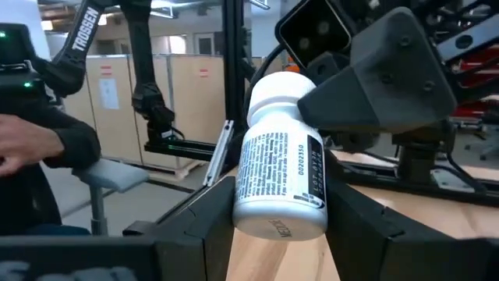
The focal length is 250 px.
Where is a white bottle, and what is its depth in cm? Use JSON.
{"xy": [279, 213], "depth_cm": 8.1}
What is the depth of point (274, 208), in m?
0.08
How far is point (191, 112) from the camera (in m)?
2.36
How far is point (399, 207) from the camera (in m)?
0.41
